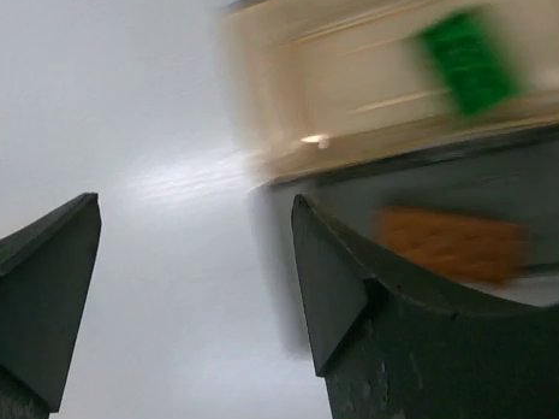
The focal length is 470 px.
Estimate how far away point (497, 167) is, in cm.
22.8
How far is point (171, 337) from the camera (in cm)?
30.6
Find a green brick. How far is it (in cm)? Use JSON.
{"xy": [464, 52], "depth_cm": 22.7}
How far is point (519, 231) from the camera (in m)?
0.225
